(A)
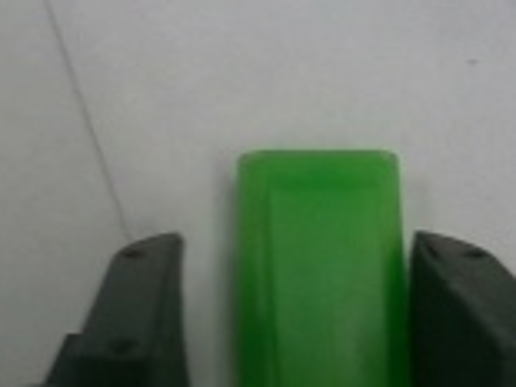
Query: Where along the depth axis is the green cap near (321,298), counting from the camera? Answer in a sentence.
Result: The camera sees the green cap near (321,298) at a depth of 0.098 m.
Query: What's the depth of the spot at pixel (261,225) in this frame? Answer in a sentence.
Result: The estimated depth of the spot at pixel (261,225) from the camera is 0.103 m.
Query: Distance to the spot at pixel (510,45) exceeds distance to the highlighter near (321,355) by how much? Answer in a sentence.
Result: The distance from the camera to the spot at pixel (510,45) exceeds that to the highlighter near (321,355) by 0.028 m.
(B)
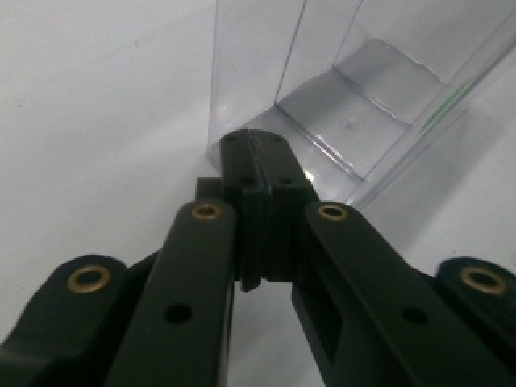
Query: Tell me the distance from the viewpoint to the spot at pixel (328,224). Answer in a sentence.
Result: From the lens, the spot at pixel (328,224) is about 0.078 m away.
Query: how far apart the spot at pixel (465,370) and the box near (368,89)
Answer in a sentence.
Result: The actual distance between the spot at pixel (465,370) and the box near (368,89) is close to 0.151 m.
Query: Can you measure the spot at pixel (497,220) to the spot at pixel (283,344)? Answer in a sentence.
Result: The distance separating the spot at pixel (497,220) and the spot at pixel (283,344) is roughly 0.103 m.
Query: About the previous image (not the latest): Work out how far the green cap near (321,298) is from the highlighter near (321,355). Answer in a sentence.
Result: From the green cap near (321,298) to the highlighter near (321,355) it is 0.008 m.
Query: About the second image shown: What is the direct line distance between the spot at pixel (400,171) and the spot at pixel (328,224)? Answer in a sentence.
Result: The distance of the spot at pixel (400,171) from the spot at pixel (328,224) is about 0.089 m.
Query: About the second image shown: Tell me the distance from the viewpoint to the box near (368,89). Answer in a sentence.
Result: From where the picture was taken, the box near (368,89) is about 0.178 m away.
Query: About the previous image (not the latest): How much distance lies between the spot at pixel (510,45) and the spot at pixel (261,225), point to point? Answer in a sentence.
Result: The real-world distance between the spot at pixel (510,45) and the spot at pixel (261,225) is approximately 0.055 m.
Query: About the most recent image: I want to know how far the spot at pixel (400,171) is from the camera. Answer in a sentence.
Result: The distance from the camera to the spot at pixel (400,171) comes out to 0.154 m.
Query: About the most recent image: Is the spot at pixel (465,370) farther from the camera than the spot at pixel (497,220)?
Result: No
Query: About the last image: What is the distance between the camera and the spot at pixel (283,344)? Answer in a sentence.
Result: The distance between the lens and the spot at pixel (283,344) is 0.111 m.
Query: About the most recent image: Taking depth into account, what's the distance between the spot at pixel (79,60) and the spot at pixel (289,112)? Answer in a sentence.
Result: Measured in 3D, the distance from the spot at pixel (79,60) to the spot at pixel (289,112) is 0.100 m.
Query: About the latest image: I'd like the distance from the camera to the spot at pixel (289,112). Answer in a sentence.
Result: The depth of the spot at pixel (289,112) is 0.162 m.
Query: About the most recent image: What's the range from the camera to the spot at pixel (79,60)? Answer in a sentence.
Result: The estimated depth of the spot at pixel (79,60) from the camera is 0.156 m.
